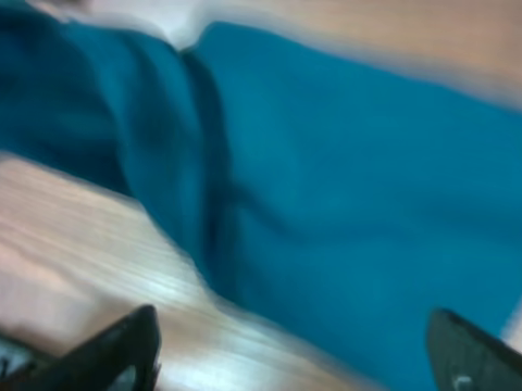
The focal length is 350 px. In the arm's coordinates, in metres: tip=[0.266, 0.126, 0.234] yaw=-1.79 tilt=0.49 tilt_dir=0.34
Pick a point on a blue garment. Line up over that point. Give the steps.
Blue garment: at (364, 197)
Spot straight below the gripper: (372, 226)
Offset right in the image ≈ -0.007 m
Offset up in the image ≈ 0.028 m
Image right, in the arm's axes = (cos(yaw), sin(yaw)) = (cos(-1.79), sin(-1.79)) = (-0.217, -0.976)
Image up, in the arm's axes = (-sin(yaw), cos(yaw)) = (0.976, -0.217)
Move = offset right × image right + offset up × image up = -0.007 × (-0.217, -0.976) + 0.028 × (0.976, -0.217) = (0.029, 0.001) m
Target = tip + move = (0.266, 0.126) + (0.029, 0.001) = (0.295, 0.127) m
Distance to move = √(0.029² + 0.001²) = 0.029 m
Lined up before the move (within 0.02 m)? 0.029 ≥ 0.02, so no
